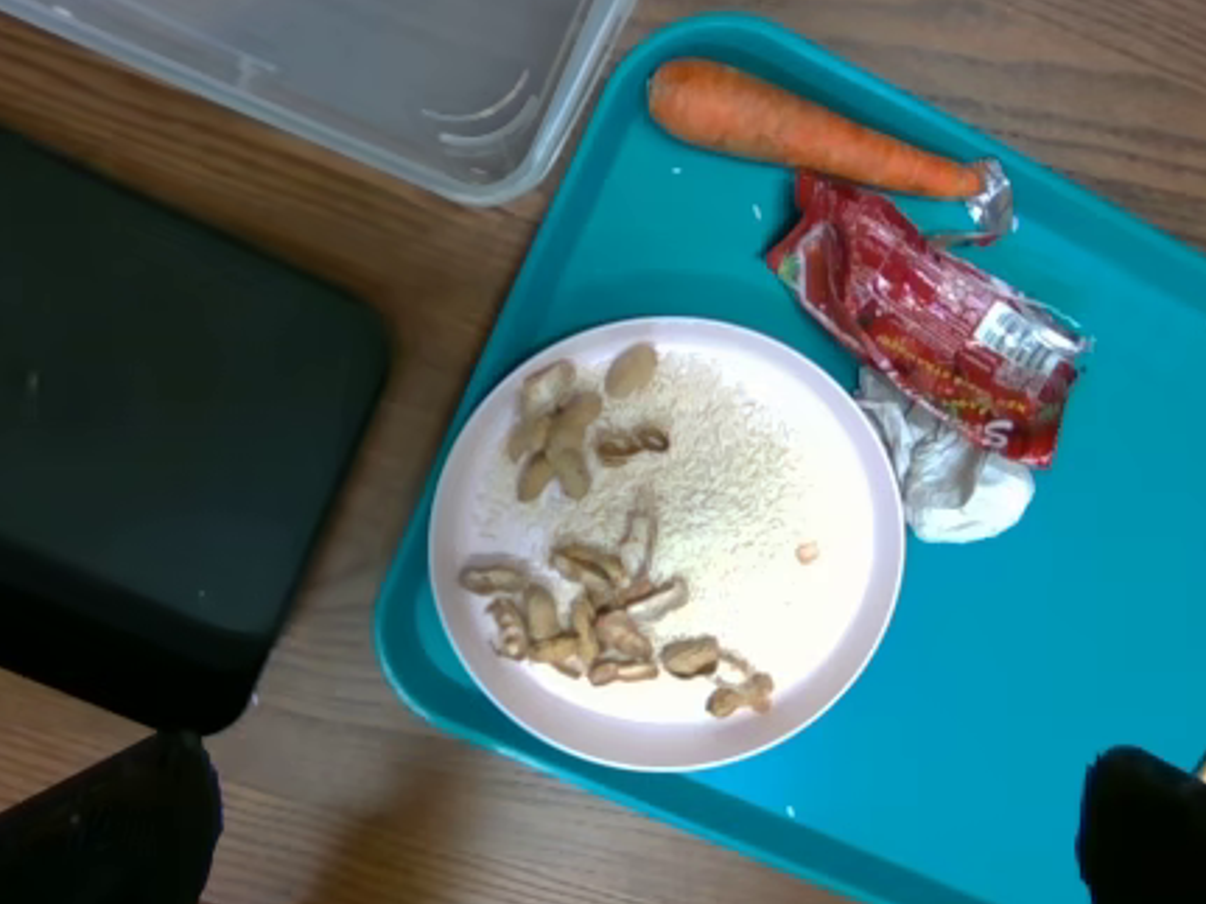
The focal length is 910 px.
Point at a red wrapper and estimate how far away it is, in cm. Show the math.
Pixel: (933, 320)
Endpoints: (798, 227), (1061, 413)
Size in the image = sqrt((1061 - 798)^2 + (413 - 227)^2) = 322 px
True size: about 12.2 cm
Distance = focal length * true size / size in the image = 910 * 12.2 / 322 = 34.5 cm
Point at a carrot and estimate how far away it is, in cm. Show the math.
Pixel: (720, 107)
Endpoints: (649, 84), (973, 192)
Size in the image = sqrt((973 - 649)^2 + (192 - 84)^2) = 342 px
True size: about 12.7 cm
Distance = focal length * true size / size in the image = 910 * 12.7 / 342 = 33.8 cm
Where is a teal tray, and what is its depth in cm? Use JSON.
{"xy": [1087, 631], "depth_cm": 39.3}
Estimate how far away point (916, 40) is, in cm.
34.2
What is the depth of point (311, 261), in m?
0.35
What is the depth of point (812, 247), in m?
0.34
